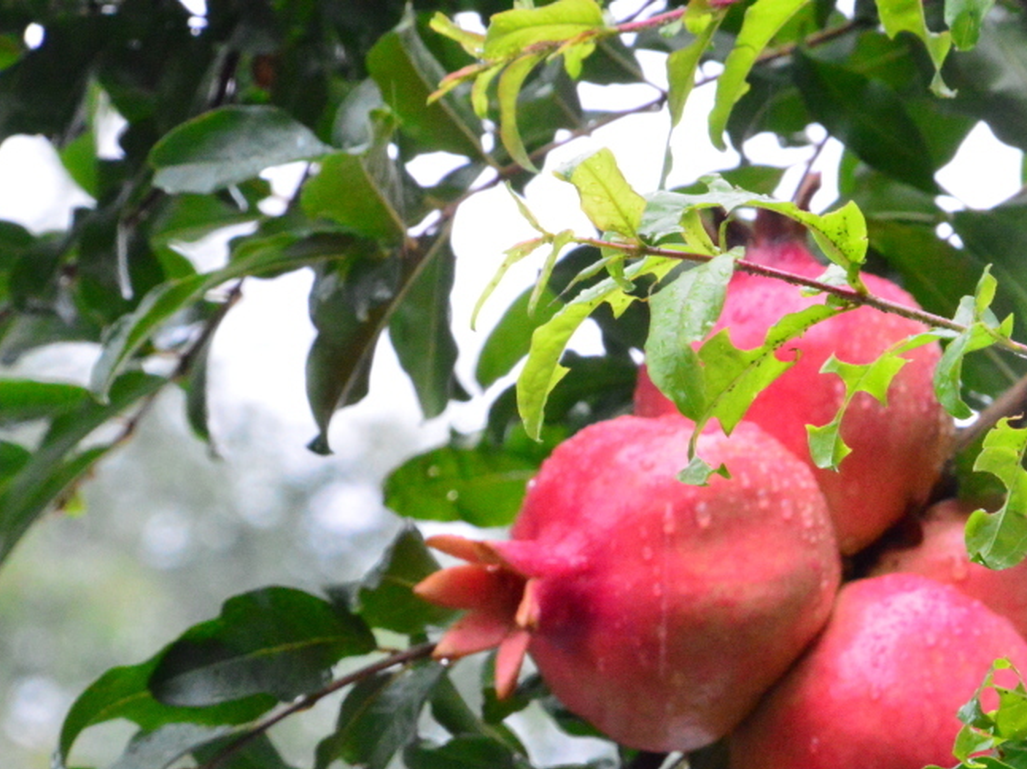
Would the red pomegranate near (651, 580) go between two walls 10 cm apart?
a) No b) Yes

b

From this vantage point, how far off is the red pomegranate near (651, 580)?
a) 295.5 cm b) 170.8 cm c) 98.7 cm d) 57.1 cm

d

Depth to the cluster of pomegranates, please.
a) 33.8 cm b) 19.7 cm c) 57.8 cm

c

